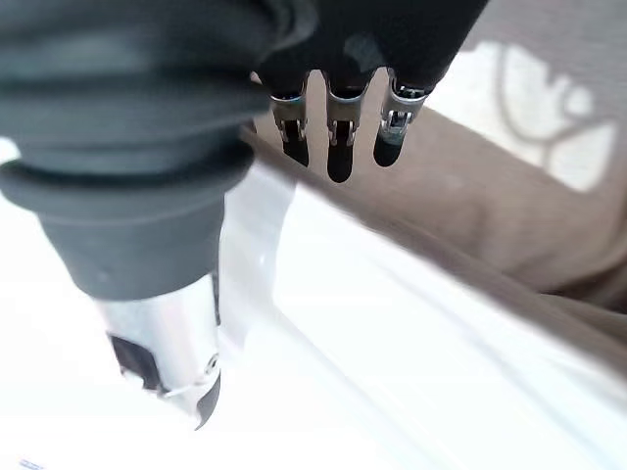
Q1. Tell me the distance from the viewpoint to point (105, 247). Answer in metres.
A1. 0.068

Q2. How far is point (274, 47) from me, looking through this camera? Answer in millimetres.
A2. 64

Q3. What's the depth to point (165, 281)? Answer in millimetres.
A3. 79

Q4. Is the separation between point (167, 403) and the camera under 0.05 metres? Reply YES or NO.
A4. NO.

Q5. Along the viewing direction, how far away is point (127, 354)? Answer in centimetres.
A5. 9.2

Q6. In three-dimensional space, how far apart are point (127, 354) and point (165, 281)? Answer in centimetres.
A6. 3.1

